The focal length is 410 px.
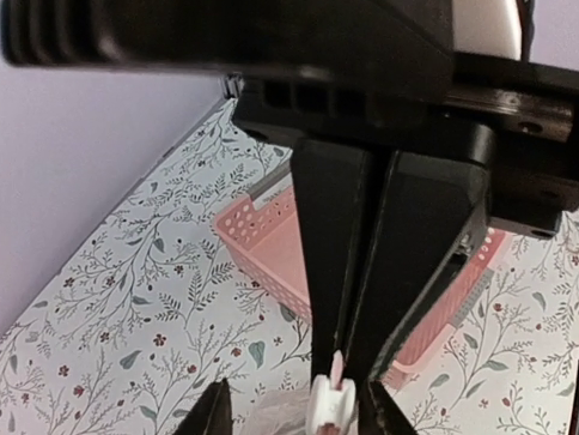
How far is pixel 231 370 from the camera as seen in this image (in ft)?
1.431

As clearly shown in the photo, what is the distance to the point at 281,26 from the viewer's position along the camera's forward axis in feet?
0.103

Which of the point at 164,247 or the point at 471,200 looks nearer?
the point at 471,200

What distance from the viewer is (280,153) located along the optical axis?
68.2 centimetres

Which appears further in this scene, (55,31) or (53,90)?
(53,90)

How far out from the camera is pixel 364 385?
90 millimetres

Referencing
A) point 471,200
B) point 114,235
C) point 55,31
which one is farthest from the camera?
point 114,235

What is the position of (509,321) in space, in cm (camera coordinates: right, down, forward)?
(25.6, 12.5, 42.3)

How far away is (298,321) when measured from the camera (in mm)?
469

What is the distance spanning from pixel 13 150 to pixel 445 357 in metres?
0.603

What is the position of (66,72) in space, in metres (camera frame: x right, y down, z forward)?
(-0.327, -0.207, 0.509)

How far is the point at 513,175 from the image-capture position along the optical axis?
0.314 feet

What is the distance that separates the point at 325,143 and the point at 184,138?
714 millimetres

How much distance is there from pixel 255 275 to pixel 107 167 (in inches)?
13.55

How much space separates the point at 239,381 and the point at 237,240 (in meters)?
0.179

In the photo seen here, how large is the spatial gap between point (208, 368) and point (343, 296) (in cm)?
39.2

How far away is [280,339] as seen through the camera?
45.6cm

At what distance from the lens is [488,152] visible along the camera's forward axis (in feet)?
0.261

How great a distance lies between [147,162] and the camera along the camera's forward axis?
0.715 metres

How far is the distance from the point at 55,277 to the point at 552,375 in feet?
2.243

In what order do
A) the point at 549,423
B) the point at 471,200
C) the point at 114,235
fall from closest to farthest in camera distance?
the point at 471,200 < the point at 549,423 < the point at 114,235

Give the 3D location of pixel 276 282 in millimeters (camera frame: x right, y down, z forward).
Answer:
(-13, 68, 425)

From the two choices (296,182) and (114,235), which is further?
(114,235)
